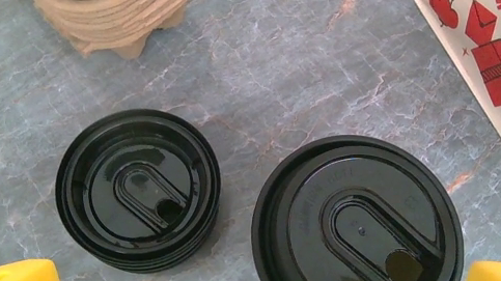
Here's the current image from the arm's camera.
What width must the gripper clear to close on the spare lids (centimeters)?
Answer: 8.9
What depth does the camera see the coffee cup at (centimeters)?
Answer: 16.2
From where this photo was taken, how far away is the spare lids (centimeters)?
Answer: 24.2
